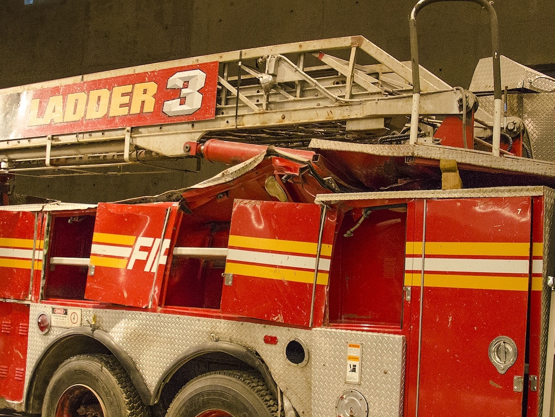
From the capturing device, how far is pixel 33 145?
7.72 meters

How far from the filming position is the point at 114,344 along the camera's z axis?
611cm

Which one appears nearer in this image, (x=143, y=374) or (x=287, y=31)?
(x=143, y=374)

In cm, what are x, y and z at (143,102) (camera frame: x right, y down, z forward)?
(-125, -98, 686)

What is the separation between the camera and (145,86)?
270 inches

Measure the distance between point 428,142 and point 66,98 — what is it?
388 centimetres

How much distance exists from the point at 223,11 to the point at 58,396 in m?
7.69

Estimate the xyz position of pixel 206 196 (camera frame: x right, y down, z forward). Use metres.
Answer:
(-0.57, -0.09, 5.91)

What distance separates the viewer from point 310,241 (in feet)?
16.6

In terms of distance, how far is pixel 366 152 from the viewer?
495 cm

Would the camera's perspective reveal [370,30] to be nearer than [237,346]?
No

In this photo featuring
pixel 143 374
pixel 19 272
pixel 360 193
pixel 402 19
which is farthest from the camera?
pixel 402 19

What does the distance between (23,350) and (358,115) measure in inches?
153

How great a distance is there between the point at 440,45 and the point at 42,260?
6.64 m

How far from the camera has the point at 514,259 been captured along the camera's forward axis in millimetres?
4249

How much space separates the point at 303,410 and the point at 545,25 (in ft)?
24.1

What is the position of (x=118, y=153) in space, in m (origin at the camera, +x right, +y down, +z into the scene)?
(-1.53, -0.53, 7.09)

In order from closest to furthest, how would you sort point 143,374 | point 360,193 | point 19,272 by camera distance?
point 360,193
point 143,374
point 19,272

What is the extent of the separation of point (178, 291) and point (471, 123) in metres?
2.72

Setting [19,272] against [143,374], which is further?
[19,272]

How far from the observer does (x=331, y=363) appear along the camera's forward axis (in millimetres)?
4791

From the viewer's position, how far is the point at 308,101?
6.26 m

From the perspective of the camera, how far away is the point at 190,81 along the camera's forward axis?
6631 millimetres
